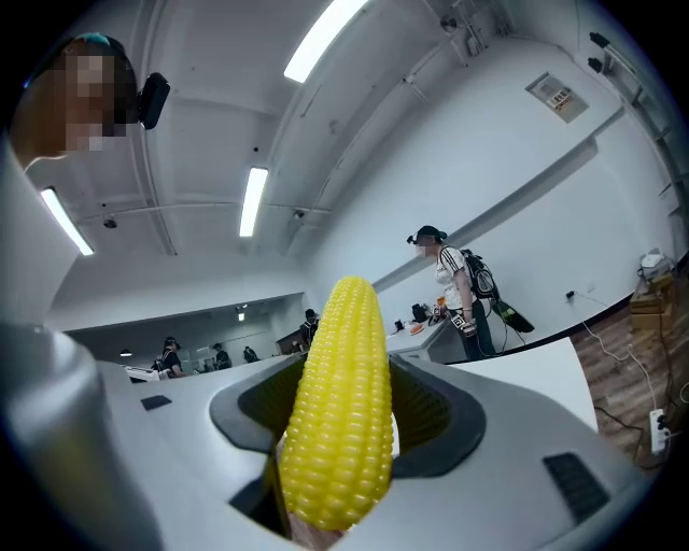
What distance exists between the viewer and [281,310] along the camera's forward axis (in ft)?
19.51

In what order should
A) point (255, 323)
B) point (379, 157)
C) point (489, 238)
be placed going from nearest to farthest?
point (489, 238) → point (379, 157) → point (255, 323)

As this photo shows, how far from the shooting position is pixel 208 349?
5.06 metres

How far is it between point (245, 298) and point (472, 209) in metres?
3.80

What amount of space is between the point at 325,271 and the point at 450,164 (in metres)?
2.70

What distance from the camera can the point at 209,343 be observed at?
16.650 feet

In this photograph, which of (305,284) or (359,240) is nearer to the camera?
(359,240)

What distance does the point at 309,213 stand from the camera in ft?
8.77

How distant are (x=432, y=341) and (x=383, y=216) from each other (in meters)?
1.65

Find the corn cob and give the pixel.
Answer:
(338, 405)

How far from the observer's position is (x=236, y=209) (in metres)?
2.39

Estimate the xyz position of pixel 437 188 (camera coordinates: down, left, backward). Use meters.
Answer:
(-0.951, -1.000, -1.519)

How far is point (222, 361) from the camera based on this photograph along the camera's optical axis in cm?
402.3

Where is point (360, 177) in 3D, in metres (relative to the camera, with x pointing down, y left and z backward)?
(-1.523, -0.217, -2.277)

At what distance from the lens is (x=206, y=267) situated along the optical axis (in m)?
2.69

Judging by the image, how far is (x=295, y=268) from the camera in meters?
3.81

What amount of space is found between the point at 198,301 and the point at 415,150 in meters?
4.19

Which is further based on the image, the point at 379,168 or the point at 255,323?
the point at 255,323
